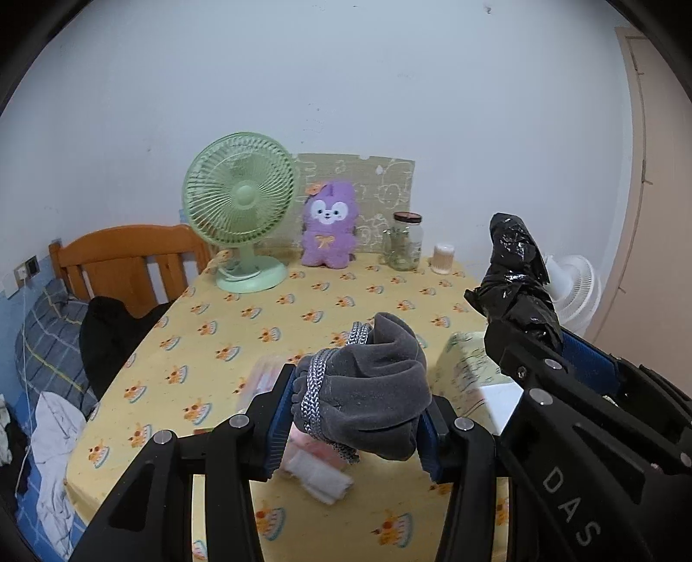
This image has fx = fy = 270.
- I'm trying to tell which is farther from the camera, the patterned board @ (381, 182) or the surface at (341, 293).
- the patterned board @ (381, 182)
- Let me know the depth of the green fan @ (240, 208).
- 41.0 centimeters
- Need the farther of the small container @ (443, 258) and the yellow tablecloth @ (268, 329) from the camera.
- the small container
- How far back from the lens is the gray pouch @ (368, 389)?
- 8.7 centimeters
- How far do you reckon the patterned board @ (381, 182) is from the small container @ (443, 258)?
- 26.4 centimeters
- The purple plush toy @ (330, 225) closer than 100 centimeters to the lens? Return a boolean.
- true
- What is the distance between the camera and the surface at (306, 398)?
- 9.2 centimeters
